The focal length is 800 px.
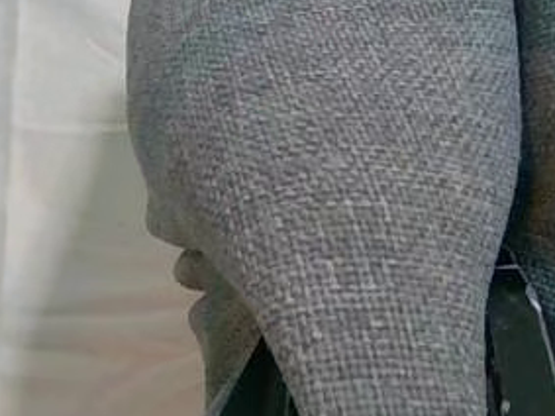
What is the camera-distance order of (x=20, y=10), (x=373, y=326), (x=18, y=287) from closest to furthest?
(x=373, y=326) < (x=18, y=287) < (x=20, y=10)

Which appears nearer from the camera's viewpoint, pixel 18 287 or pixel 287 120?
pixel 287 120

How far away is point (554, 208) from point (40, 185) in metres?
0.317

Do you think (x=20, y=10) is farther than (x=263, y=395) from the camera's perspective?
Yes

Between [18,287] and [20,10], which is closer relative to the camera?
[18,287]

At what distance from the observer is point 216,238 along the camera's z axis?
3.15 inches

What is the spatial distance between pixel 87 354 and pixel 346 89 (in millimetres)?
248

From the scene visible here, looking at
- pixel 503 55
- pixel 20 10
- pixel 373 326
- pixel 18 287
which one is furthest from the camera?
pixel 20 10

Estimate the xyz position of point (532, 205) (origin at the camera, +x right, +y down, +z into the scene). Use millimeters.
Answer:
(31, 0, 94)

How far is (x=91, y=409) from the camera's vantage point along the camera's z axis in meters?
0.294

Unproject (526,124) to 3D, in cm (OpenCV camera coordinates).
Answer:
(3.1, -1.0, 9.7)

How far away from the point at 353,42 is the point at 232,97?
15 mm

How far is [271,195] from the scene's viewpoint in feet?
0.255

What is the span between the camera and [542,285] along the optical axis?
0.292ft

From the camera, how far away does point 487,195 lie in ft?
0.265

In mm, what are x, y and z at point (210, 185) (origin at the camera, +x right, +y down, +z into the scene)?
(-7, -2, 82)

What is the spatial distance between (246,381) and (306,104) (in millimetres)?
29

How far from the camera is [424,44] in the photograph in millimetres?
89

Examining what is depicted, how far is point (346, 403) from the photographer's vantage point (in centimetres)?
6.6

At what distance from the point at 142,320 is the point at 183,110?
23.6cm

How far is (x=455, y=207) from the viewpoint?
0.078 metres

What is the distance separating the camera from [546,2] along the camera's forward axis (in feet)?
0.319
